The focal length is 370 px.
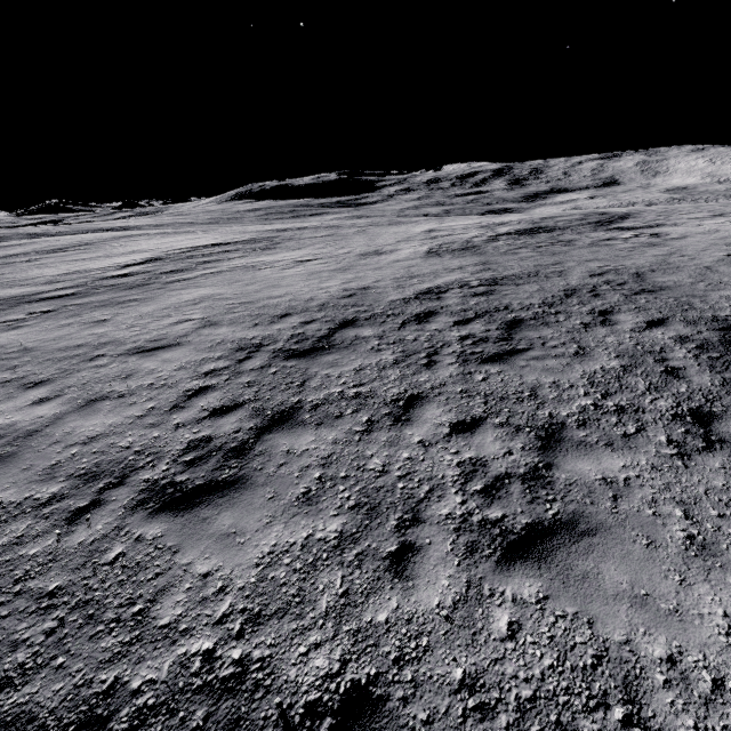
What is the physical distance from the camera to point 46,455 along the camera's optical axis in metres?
5.82

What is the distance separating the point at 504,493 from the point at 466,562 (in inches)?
41.0

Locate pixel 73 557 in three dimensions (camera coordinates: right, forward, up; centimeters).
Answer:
(-328, 411, -217)

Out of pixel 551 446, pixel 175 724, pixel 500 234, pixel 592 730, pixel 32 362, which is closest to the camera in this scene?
pixel 592 730

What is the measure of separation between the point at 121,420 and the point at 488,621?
6.45m

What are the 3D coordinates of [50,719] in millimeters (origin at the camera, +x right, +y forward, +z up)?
(-2479, 2879, -2784)

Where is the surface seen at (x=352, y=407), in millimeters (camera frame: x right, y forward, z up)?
(-222, 6180, -705)

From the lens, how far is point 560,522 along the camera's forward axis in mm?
3947

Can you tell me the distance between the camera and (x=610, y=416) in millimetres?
5410

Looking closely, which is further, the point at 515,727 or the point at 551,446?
the point at 551,446

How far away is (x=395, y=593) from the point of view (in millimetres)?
3449

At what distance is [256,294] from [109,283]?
32.3 feet

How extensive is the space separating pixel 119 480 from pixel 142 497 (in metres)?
0.63

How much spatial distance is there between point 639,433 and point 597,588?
2.62 meters

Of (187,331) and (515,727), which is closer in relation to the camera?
(515,727)

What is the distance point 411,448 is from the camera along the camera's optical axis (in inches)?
204

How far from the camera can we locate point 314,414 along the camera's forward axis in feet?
20.0

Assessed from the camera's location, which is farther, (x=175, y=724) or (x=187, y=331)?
(x=187, y=331)

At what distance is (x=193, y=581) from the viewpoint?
3729 mm

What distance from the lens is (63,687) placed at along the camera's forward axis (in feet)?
10.0

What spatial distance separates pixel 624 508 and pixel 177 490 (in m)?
5.42

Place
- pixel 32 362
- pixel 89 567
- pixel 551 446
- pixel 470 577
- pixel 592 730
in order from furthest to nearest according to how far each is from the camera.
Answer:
pixel 32 362 → pixel 551 446 → pixel 89 567 → pixel 470 577 → pixel 592 730

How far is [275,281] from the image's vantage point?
1469 centimetres
